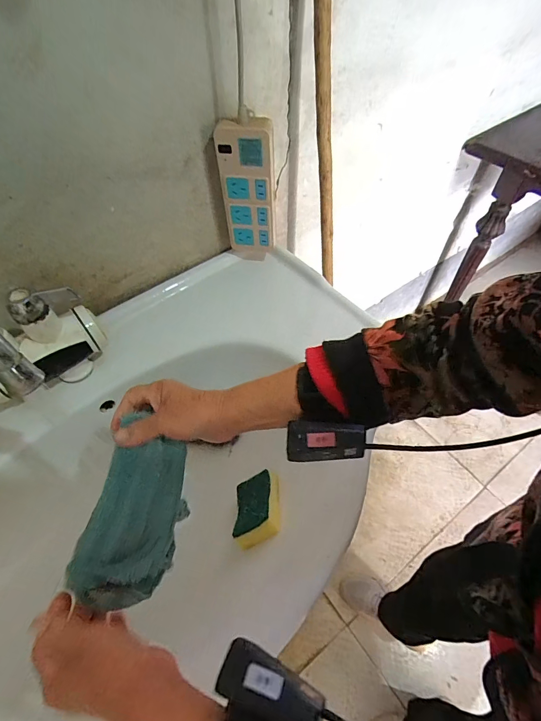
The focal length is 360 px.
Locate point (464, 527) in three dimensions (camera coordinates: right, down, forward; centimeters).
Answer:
(59.4, 51.2, 110.1)

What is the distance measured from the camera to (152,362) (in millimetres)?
574

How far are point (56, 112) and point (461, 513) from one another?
4.384ft

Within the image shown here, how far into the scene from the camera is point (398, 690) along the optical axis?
0.895m

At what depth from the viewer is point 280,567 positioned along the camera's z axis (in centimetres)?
41.6

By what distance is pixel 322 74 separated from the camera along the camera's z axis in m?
0.489

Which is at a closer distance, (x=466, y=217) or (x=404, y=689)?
(x=404, y=689)

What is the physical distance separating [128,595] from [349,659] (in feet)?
2.875

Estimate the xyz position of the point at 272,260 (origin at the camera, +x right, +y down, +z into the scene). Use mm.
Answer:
(3, -184, 662)

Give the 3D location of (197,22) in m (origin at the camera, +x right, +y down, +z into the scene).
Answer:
(-0.083, -0.387, 0.412)

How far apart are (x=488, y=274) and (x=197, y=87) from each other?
186.3cm

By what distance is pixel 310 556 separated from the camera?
398 mm

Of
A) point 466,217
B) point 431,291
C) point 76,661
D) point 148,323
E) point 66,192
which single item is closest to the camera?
point 76,661

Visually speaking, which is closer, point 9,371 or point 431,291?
point 9,371

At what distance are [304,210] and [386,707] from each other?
3.879 feet

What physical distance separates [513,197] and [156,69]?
1084 millimetres

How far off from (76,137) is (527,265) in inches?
85.20

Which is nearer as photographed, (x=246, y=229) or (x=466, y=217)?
(x=246, y=229)

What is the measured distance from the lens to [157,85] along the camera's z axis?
17.24 inches

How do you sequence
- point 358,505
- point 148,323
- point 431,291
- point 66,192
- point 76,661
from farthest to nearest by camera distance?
point 431,291
point 148,323
point 66,192
point 358,505
point 76,661

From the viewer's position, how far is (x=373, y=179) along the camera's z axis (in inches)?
33.57

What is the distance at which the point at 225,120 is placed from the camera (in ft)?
1.564

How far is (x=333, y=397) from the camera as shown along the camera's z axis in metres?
0.316
